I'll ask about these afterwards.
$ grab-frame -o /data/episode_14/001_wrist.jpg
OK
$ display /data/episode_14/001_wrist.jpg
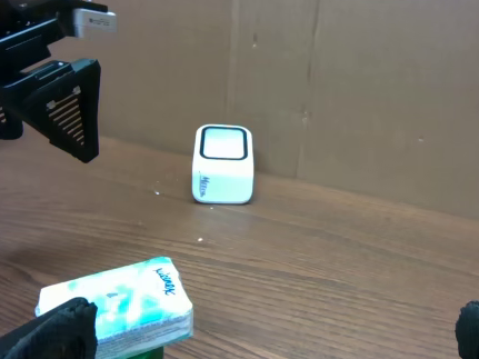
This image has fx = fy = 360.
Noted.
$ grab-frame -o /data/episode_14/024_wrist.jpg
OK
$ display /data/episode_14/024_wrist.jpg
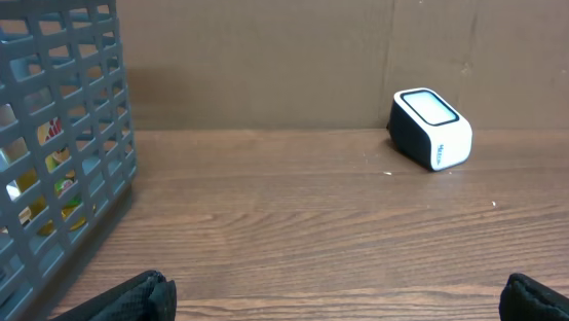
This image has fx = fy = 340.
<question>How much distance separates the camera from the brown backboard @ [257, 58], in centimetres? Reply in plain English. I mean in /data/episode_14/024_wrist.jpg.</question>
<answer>Close to 56.4 cm.</answer>
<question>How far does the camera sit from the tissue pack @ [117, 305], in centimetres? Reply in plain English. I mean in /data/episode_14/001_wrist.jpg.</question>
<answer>19.6 cm, roughly.</answer>
